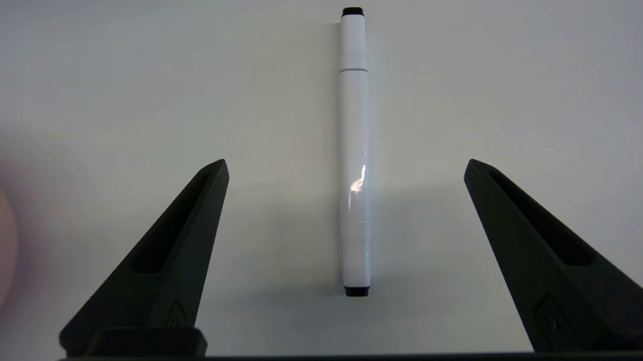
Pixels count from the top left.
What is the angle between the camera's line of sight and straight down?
8 degrees
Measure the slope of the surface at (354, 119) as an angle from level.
2 degrees
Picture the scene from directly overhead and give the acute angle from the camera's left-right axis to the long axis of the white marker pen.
90 degrees
